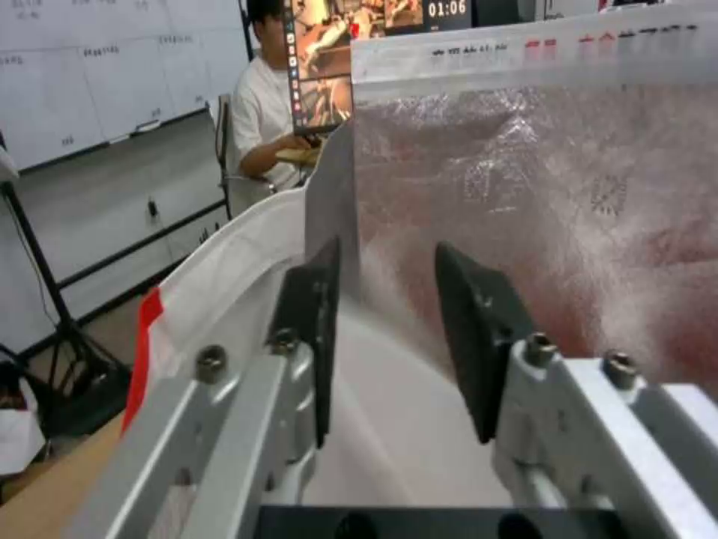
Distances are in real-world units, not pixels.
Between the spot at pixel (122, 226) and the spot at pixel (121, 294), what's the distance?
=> That's roughly 34.3 cm.
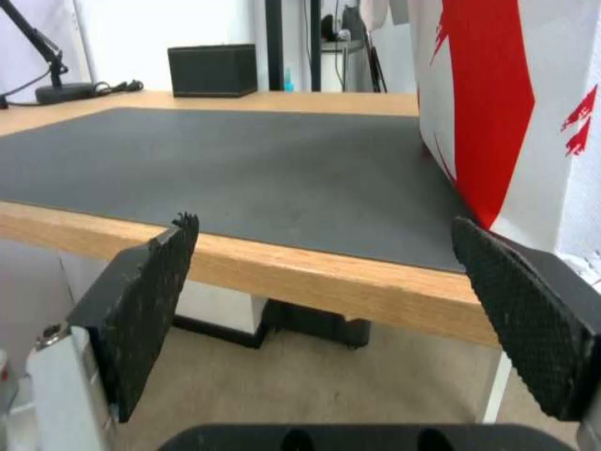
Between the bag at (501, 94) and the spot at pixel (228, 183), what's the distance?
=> That's roughly 28.8 cm.
